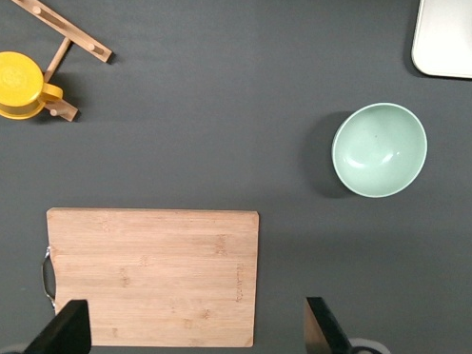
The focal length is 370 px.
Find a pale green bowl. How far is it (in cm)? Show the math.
Location: (381, 146)
Edges: (346, 183), (414, 115)
Span in the image = sqrt((414 - 346)**2 + (183 - 115)**2) = 96 px
Actual span ~ 13.4 cm
Depth = focal length * actual span / span in the image = 370 * 13.4 / 96 = 51.6 cm
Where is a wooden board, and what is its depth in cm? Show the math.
Location: (167, 278)
Edges: (55, 276), (255, 279)
Span in the image = sqrt((255 - 55)**2 + (279 - 276)**2) = 200 px
Actual span ~ 32.5 cm
Depth = focal length * actual span / span in the image = 370 * 32.5 / 200 = 60.1 cm
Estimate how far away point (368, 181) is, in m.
0.559
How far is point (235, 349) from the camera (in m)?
0.642
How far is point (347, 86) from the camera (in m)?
0.552
